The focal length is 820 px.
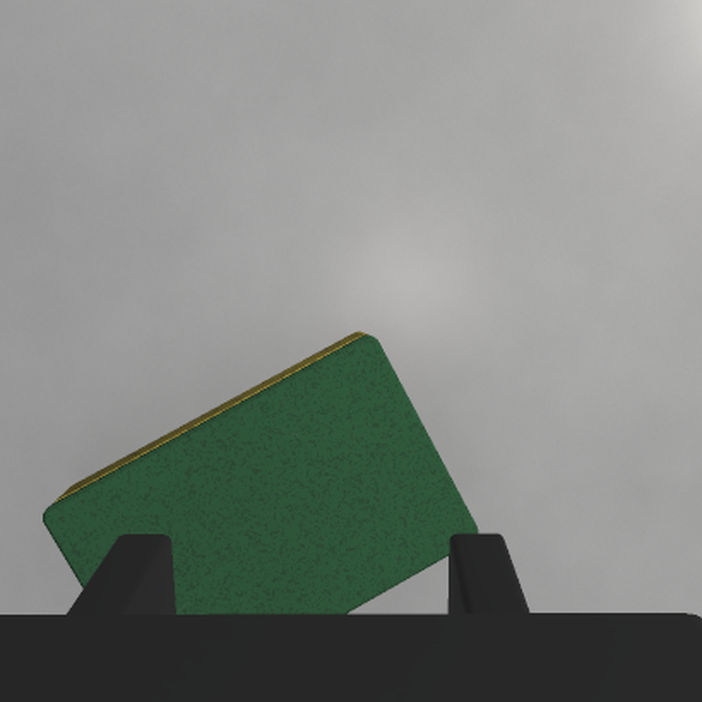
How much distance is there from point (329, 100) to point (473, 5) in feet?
0.176

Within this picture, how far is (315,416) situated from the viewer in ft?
0.741

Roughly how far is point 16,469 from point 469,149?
170mm

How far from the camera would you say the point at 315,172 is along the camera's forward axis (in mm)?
251

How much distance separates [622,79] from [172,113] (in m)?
0.141

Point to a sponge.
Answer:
[281,493]

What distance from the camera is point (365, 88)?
0.823 feet

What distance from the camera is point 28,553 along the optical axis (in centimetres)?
25.1

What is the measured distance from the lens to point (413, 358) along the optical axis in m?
0.258

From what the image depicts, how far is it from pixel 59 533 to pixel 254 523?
52 mm

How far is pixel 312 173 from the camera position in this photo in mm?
251

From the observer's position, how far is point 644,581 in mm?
270

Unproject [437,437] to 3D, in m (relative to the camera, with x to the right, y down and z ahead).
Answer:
(0.028, 0.027, 0.260)

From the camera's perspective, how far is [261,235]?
9.87 inches

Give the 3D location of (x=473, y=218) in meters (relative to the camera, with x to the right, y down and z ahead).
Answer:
(0.038, -0.042, 0.256)
